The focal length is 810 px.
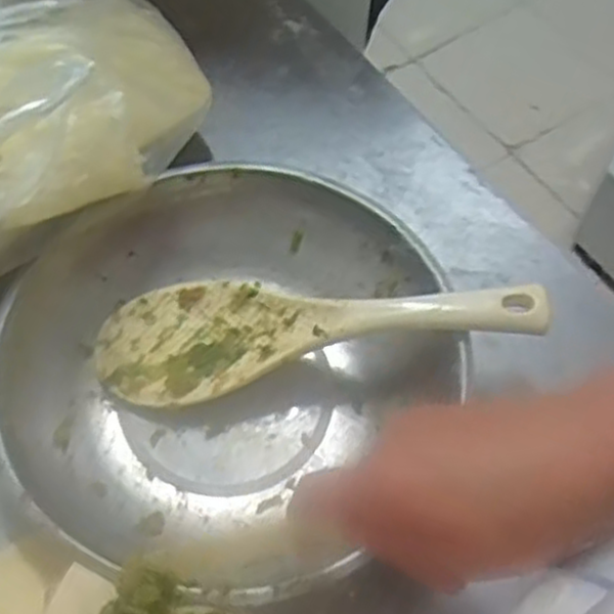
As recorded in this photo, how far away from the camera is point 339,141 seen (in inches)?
22.60

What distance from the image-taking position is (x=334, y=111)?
591 millimetres

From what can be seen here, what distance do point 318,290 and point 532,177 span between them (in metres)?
1.196

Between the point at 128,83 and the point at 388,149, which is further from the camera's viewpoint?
the point at 388,149

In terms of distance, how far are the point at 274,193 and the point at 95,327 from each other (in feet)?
0.448

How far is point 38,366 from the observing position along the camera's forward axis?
0.451 meters

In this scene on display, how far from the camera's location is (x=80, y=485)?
0.430 metres

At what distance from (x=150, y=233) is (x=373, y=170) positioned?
0.163 m

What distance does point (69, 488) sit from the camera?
421mm

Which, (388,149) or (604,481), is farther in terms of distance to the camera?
(388,149)

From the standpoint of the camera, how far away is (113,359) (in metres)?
0.471

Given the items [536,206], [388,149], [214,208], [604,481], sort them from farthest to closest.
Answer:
[536,206]
[388,149]
[214,208]
[604,481]

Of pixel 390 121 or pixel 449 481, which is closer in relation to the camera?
pixel 449 481

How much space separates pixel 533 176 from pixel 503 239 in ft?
3.699

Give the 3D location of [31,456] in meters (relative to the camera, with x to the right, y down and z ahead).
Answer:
(-0.145, 0.079, 0.418)

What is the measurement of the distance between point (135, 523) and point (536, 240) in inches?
12.14

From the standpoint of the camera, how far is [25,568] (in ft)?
1.339

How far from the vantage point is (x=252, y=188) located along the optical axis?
19.49 inches

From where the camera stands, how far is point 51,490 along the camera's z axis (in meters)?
0.411

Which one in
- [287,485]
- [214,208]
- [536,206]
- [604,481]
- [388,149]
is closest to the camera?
[604,481]

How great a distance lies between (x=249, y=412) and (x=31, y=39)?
241 mm

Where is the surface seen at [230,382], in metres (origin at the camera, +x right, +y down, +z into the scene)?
(-0.042, 0.042, 0.447)

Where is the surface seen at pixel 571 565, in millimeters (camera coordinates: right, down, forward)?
(97, 96, 305)
